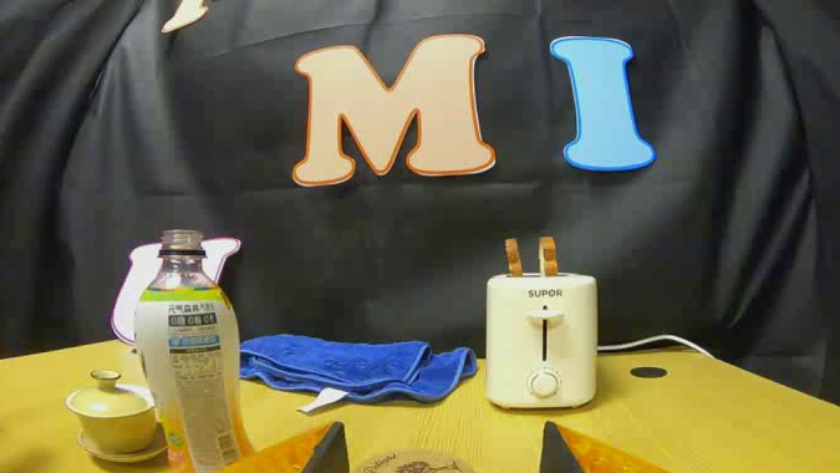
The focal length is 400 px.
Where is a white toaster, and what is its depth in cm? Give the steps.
Position in the image: (538, 306)
Edges: (487, 340), (595, 340)
Span in the image = 595 − 487 = 108 px
True span ≈ 13.0 cm
Distance from the camera = focal length × true span ÷ span in the image = 400 × 13.0 ÷ 108 = 48.1 cm
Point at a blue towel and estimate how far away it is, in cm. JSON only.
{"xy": [300, 362], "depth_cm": 56.8}
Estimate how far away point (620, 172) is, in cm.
69.9
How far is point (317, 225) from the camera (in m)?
0.789
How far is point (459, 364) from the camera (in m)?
0.610
